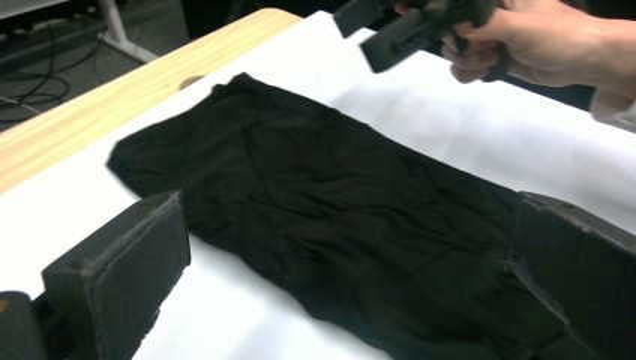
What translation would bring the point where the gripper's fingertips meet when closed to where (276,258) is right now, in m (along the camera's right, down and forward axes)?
(-0.038, 0.047, 0.113)

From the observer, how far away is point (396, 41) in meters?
0.197

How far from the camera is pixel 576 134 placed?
373mm

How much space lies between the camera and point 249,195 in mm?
254

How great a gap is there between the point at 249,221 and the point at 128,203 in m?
0.098

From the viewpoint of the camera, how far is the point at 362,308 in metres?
0.213

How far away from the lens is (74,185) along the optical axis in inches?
10.10

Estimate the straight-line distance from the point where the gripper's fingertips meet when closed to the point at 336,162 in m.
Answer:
0.178

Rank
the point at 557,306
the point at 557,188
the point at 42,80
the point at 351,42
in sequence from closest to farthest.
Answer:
the point at 557,306 → the point at 557,188 → the point at 351,42 → the point at 42,80

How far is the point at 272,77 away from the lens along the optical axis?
380 millimetres

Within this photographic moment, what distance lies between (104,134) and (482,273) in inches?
14.39

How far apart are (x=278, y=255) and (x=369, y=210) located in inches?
3.33

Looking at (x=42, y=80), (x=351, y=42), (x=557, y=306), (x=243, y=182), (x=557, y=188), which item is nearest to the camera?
(x=557, y=306)

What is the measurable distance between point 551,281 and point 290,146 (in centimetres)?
23.0

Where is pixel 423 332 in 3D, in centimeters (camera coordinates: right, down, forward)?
(6.8, 9.7, 20.7)

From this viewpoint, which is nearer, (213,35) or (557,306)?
(557,306)

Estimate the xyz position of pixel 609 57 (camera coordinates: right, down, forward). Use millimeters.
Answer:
(205, -86, 228)

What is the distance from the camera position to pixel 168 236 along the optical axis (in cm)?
7.5

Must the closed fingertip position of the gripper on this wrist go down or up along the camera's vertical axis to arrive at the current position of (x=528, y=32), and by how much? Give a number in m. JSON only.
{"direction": "up", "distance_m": 0.107}

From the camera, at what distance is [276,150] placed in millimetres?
279

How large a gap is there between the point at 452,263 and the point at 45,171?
0.330m

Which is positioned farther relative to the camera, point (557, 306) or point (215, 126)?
point (215, 126)

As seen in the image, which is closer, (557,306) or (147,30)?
(557,306)

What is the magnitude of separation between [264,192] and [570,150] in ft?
1.099

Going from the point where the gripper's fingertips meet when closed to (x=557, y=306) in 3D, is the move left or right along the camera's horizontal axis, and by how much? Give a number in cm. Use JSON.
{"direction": "right", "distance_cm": 4.4}

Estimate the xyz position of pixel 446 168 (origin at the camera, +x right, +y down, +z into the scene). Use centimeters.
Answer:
(12.1, -1.1, 30.6)

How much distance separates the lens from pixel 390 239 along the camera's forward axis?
0.827 feet
